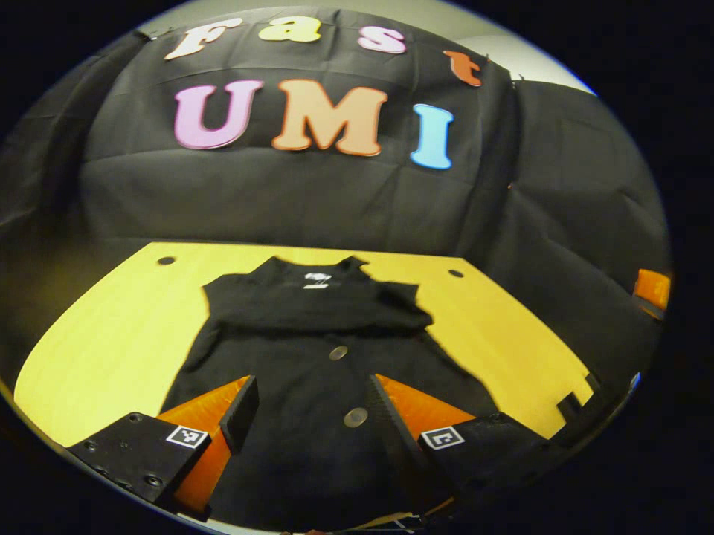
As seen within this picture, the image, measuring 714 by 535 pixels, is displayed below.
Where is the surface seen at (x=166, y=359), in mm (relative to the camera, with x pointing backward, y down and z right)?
(-205, 136, -236)

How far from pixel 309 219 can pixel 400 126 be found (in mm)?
453

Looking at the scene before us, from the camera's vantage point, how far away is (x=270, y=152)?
567 millimetres

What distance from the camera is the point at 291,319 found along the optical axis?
32.2 centimetres

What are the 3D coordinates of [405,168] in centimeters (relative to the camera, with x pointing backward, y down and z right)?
(-67.4, -35.0, 16.4)

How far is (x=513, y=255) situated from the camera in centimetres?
91.0

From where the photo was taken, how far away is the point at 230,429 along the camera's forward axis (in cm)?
6.7

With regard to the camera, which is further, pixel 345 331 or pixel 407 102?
pixel 407 102

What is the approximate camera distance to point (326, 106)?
53.8 centimetres

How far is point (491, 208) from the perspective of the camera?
787mm

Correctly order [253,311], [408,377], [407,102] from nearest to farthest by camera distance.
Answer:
[408,377] → [253,311] → [407,102]

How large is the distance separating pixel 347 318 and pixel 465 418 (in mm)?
266

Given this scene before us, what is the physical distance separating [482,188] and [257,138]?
2.562 feet

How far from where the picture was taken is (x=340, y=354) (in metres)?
0.292

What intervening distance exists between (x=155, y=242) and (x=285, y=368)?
642mm

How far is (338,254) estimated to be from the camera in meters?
0.658

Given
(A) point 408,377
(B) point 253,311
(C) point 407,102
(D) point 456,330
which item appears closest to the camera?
(A) point 408,377

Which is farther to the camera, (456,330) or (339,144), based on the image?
(339,144)

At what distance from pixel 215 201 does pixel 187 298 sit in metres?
0.403

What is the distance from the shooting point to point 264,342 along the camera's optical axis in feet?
0.940

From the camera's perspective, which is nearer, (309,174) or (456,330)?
(456,330)

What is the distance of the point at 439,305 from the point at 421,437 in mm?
415

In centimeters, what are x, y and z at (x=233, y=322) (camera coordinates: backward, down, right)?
(-29.3, 9.1, -17.3)
